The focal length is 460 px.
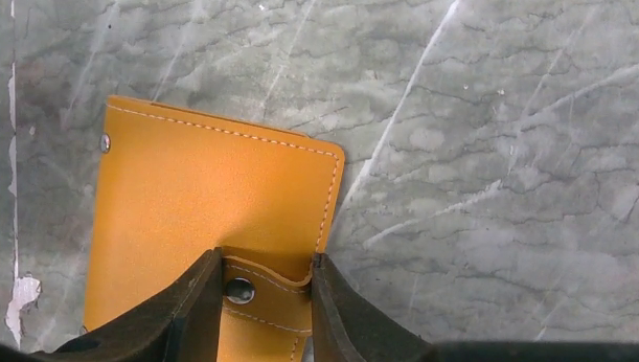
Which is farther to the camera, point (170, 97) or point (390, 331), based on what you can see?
point (170, 97)

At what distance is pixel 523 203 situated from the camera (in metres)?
0.146

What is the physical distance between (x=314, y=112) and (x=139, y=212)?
69mm

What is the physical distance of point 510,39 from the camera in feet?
0.465

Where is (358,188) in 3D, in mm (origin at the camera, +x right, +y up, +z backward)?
(12, -3, -152)

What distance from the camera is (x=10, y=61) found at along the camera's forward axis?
16.4 centimetres

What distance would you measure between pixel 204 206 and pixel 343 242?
49 millimetres

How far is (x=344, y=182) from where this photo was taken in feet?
0.501

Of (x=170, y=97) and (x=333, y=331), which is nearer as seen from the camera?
(x=333, y=331)

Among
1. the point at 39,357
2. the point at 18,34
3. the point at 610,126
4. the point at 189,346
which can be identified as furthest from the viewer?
the point at 18,34

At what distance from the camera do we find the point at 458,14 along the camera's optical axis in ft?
0.468

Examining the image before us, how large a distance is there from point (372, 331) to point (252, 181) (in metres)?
0.077

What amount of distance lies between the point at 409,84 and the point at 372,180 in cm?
3.2

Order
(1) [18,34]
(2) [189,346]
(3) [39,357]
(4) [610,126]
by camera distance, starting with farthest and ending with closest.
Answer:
(1) [18,34]
(4) [610,126]
(2) [189,346]
(3) [39,357]

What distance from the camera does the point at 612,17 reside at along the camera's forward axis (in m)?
0.138

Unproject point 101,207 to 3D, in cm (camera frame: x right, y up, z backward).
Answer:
(-7.8, -0.9, -15.6)

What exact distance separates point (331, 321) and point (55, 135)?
13.5 cm

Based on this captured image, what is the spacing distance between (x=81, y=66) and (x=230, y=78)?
57 millimetres

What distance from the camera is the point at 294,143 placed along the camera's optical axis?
0.149 meters

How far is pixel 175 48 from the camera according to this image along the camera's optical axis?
0.155 m

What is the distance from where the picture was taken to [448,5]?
143 millimetres

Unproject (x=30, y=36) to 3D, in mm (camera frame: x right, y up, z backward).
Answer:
(-106, 53, -161)

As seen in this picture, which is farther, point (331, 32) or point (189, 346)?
point (331, 32)
